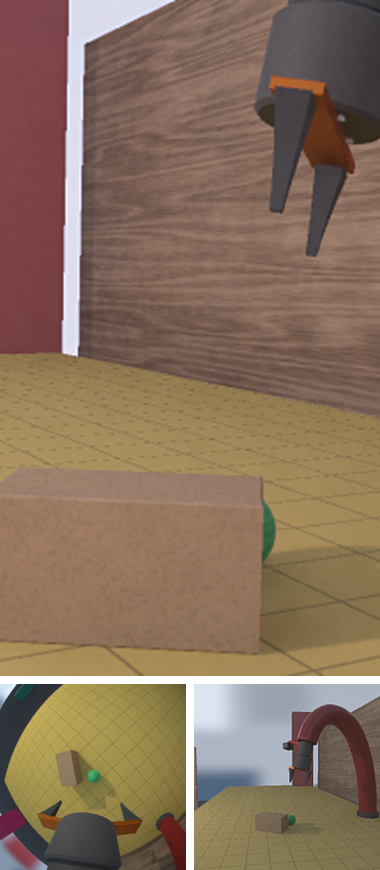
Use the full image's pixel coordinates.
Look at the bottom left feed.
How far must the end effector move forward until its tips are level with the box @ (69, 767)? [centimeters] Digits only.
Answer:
12.0
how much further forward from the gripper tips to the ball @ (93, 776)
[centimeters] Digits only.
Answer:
12.1
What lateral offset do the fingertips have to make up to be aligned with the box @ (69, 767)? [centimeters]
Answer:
7.0 to the left
